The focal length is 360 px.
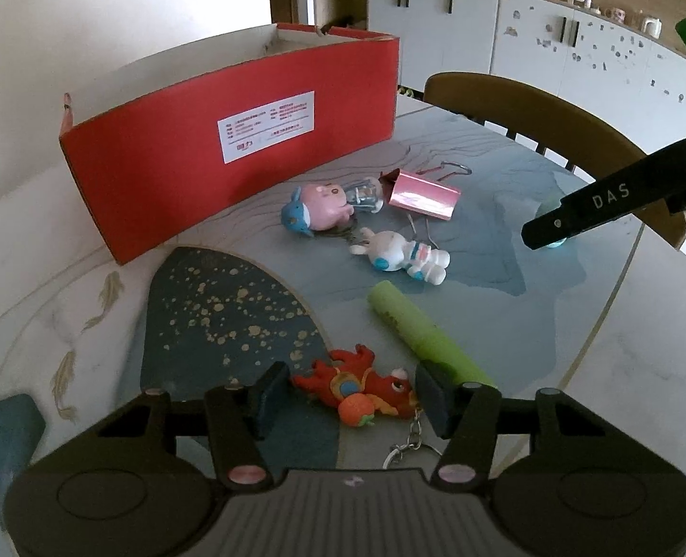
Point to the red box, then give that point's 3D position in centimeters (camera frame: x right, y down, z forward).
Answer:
(223, 157), at (-8.6, -8.6, 23.6)

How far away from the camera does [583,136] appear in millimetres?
380

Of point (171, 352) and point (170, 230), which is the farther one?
point (170, 230)

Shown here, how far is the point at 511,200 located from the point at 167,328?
274 mm

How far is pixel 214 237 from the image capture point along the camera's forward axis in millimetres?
245

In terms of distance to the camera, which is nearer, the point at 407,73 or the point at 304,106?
the point at 304,106

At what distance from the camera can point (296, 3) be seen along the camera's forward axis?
2.337 metres

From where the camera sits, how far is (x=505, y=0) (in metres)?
1.300

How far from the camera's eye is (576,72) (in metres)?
1.257

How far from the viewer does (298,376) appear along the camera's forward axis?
0.155 meters

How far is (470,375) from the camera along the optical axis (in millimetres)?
150

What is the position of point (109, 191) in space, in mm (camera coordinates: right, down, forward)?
(-150, -56, 188)

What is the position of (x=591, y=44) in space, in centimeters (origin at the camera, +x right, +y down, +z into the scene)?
(116.7, -112.3, 110.5)

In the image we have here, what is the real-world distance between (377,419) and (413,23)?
2421 millimetres

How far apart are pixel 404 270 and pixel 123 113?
198 mm

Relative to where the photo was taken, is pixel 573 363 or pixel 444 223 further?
pixel 444 223

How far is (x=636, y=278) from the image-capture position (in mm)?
208

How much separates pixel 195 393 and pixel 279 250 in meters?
0.108

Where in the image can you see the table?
[94, 262]
